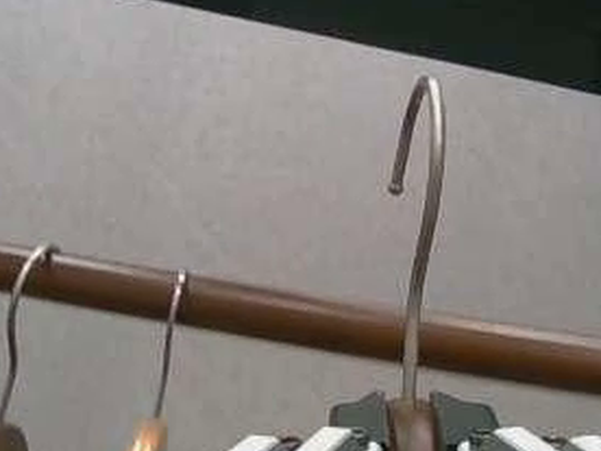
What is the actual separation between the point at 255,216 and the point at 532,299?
0.706 meters

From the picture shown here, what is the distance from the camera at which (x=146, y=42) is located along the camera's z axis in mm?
2137

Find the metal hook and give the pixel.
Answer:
(434, 179)

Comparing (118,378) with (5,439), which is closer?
(5,439)

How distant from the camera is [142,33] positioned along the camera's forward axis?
214.0 cm

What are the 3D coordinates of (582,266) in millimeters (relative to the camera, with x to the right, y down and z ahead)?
(704, 104, 2081)

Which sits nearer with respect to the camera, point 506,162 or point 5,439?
point 5,439

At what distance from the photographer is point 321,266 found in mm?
2060

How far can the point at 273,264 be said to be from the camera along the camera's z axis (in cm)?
205.5

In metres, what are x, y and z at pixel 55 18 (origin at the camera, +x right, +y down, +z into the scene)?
(-0.598, -0.508, 2.137)

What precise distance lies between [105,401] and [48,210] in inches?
18.47

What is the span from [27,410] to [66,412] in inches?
3.35

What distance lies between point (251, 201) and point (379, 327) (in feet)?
5.687

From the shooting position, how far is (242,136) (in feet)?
6.913

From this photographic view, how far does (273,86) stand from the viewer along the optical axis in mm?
2133

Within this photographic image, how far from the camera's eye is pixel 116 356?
2.006 metres

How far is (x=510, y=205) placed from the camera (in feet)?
6.900
